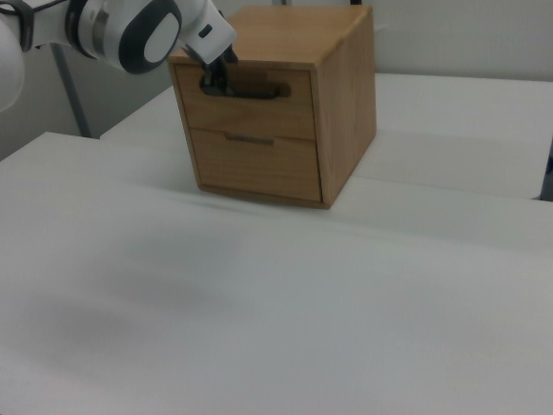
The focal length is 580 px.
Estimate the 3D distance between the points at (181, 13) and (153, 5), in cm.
6.6
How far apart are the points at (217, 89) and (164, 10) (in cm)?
22.0
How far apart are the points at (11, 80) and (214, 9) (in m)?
0.338
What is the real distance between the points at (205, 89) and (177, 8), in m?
0.188
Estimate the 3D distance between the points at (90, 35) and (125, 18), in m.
0.061
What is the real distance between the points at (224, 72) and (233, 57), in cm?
8.6
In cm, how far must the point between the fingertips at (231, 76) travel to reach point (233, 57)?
3.4
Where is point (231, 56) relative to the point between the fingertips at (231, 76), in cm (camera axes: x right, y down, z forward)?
0.0, -3.5, -0.6
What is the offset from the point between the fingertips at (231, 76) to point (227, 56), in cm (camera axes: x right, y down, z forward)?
-0.6, -3.5, -0.6
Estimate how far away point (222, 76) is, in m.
0.981
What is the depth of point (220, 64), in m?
0.963
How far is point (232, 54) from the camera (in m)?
1.041
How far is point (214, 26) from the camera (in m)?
0.838
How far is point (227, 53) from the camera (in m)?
1.038
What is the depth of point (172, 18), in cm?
76.9
